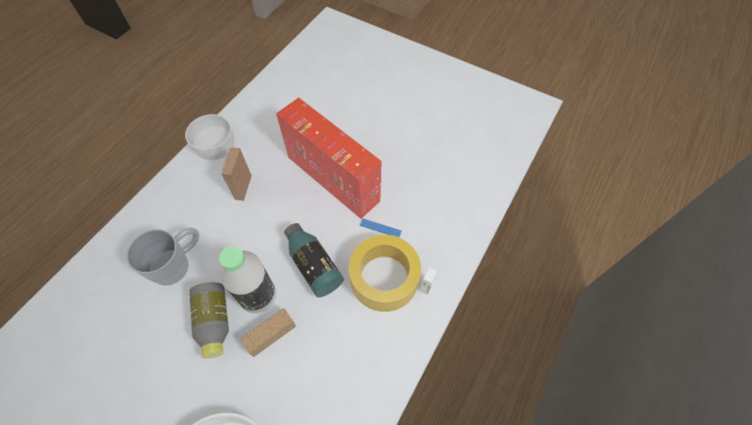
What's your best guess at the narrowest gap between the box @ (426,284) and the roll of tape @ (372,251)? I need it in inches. 0.2
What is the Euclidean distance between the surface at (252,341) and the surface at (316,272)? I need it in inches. 5.3
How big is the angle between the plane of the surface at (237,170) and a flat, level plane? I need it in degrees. 89
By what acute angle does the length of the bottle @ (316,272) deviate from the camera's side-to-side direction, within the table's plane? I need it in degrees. 56
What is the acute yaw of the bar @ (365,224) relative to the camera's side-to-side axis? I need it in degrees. 19
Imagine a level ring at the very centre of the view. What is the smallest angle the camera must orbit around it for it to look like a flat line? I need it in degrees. 61
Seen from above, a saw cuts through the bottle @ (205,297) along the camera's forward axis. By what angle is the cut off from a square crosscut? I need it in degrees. 75
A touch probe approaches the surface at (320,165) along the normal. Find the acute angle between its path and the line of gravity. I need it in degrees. 90
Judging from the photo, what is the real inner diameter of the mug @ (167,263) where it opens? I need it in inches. 2.7
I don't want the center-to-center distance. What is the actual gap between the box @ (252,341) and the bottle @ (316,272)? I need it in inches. 1.9
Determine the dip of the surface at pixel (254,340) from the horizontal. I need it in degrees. 1
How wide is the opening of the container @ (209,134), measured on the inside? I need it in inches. 3.1
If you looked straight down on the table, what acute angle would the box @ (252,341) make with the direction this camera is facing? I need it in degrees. 51
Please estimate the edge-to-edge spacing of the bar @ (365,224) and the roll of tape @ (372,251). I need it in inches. 0.8
